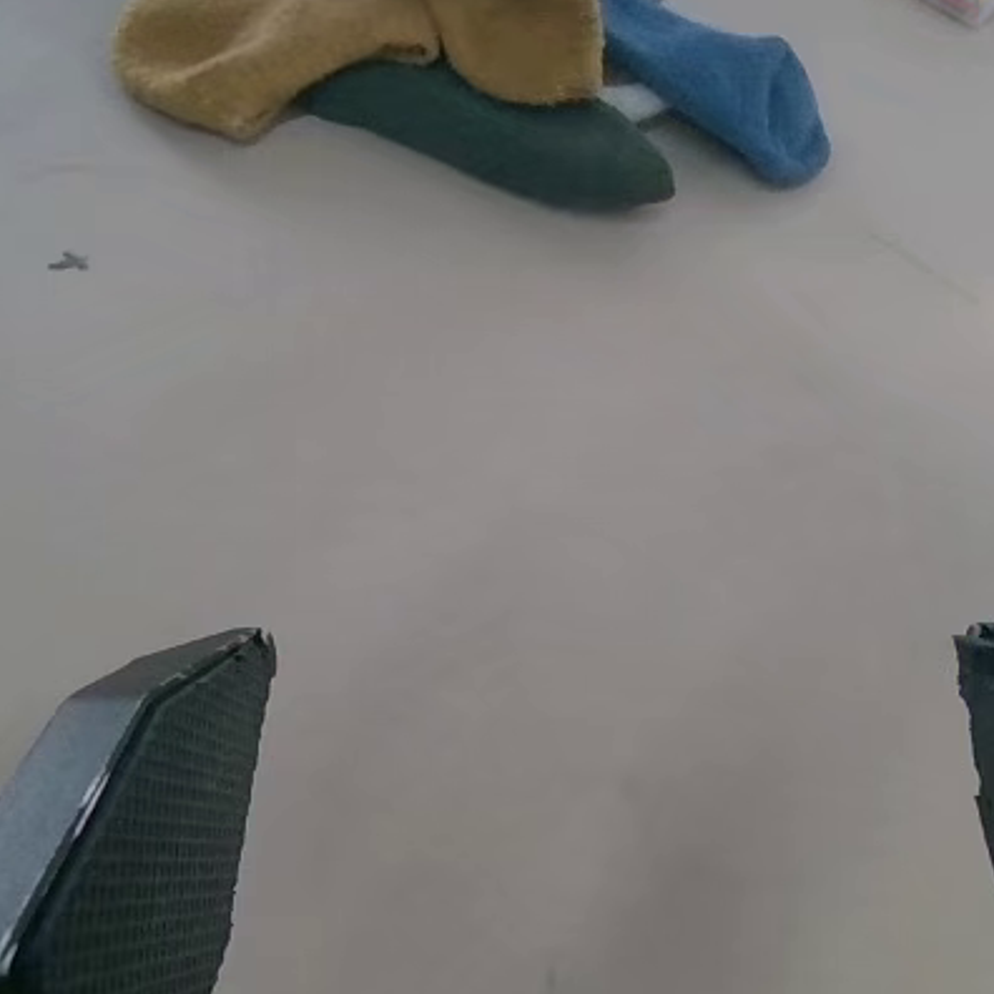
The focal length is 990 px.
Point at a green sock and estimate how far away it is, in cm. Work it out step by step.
Position in the image: (573, 154)
Endpoints: (314, 88), (670, 177)
Apparent size = sqrt((670 - 314)**2 + (177 - 88)**2) = 367 px
Actual size ~ 10.9 cm
Distance from the camera = focal length * actual size / apparent size = 990 * 10.9 / 367 = 29.4 cm
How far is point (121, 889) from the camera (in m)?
0.066
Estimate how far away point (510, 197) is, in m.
0.298
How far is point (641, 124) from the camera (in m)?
0.336
